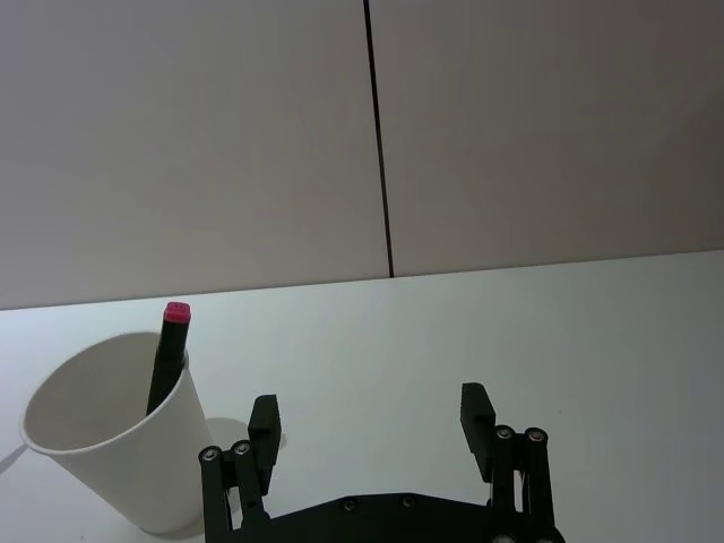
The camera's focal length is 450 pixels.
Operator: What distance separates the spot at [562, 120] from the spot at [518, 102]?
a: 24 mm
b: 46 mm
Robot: b: 46 mm
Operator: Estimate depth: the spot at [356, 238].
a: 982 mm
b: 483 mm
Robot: b: 483 mm
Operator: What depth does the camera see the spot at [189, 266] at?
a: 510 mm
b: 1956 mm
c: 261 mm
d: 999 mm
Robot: a: 510 mm
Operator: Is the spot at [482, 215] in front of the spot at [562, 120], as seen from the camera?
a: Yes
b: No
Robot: b: No
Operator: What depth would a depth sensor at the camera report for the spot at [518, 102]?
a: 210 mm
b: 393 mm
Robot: b: 393 mm
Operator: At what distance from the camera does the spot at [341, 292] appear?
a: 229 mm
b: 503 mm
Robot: b: 503 mm
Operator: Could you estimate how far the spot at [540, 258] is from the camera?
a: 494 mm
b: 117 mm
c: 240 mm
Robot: a: 494 mm
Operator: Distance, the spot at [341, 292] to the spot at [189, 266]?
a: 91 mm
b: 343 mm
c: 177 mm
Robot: c: 177 mm
